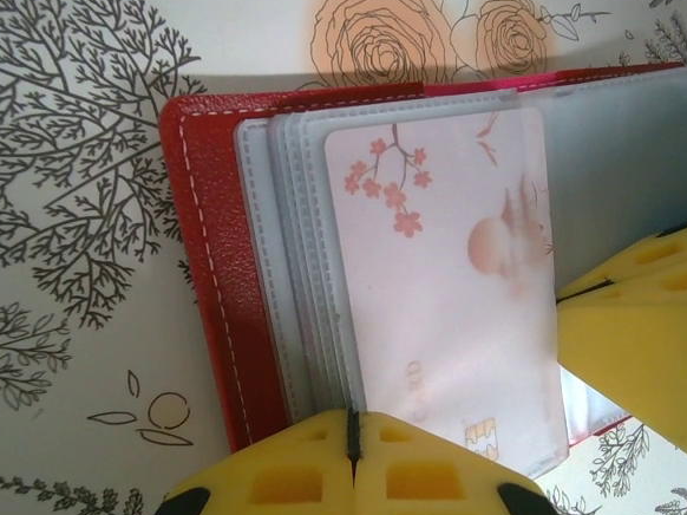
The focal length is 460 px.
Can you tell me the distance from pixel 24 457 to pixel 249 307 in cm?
4.5

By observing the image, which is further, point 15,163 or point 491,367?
point 491,367

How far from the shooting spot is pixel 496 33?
0.408 feet

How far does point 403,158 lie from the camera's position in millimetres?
91

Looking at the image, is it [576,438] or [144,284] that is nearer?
[144,284]

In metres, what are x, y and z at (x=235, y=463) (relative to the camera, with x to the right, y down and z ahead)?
(-0.017, 0.032, 0.070)

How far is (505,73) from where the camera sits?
0.412 feet

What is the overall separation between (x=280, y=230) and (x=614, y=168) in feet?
0.300

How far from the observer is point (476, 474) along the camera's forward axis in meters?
0.065

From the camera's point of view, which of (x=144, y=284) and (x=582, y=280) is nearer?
(x=144, y=284)

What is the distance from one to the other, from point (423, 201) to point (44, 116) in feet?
0.232

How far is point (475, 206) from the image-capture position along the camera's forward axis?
99 mm

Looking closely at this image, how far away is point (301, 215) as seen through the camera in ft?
0.280

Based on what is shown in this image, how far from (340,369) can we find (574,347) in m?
0.057

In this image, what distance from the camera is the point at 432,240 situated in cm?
9.5

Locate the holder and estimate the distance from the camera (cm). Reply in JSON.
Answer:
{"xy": [210, 254], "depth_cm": 8.4}

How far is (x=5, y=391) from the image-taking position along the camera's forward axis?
0.076 m

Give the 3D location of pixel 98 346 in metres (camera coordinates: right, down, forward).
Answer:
(-0.044, 0.016, 0.082)
